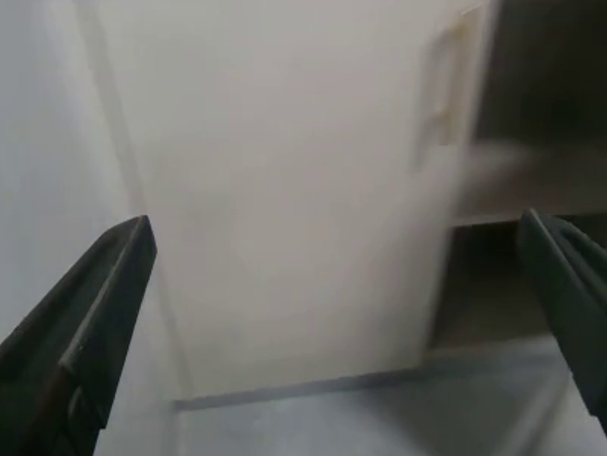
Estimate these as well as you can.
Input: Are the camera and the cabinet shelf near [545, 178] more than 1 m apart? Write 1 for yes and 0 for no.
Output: 0
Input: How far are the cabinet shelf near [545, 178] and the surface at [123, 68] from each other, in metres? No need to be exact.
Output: Looks like 0.62 m.
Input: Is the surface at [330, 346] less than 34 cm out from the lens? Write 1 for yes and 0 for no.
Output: 0
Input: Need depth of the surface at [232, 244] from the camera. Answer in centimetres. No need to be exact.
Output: I'd estimate 62 cm.
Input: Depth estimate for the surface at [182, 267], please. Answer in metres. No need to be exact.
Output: Maybe 0.63 m.
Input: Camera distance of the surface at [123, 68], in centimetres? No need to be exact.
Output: Its depth is about 47 cm.
